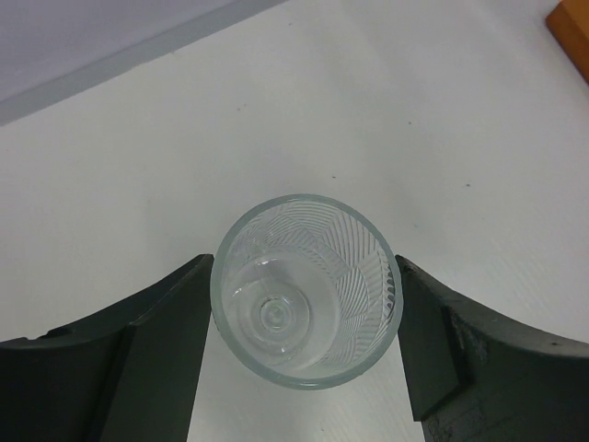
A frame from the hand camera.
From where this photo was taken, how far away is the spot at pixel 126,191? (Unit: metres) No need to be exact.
About 0.25 metres
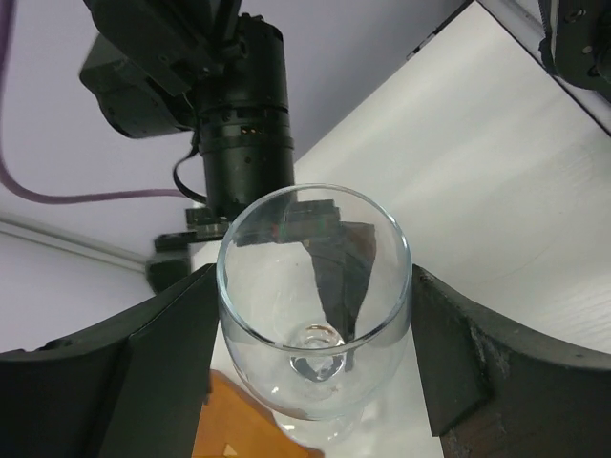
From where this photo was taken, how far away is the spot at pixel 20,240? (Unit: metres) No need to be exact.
About 0.65 metres
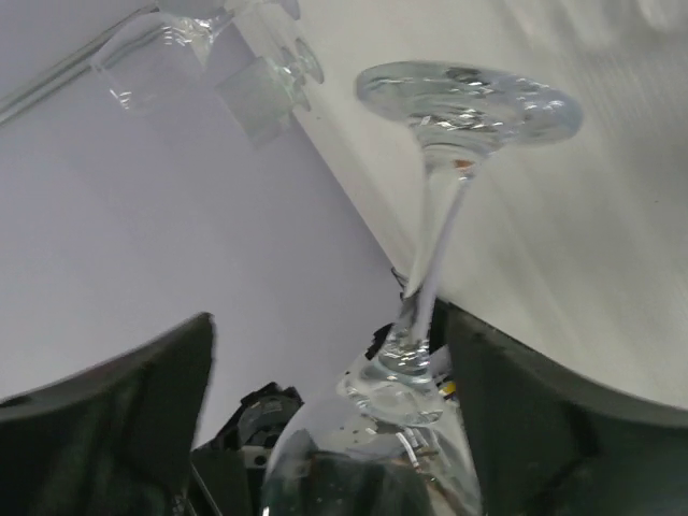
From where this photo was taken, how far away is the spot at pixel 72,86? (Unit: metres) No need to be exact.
About 0.86 metres
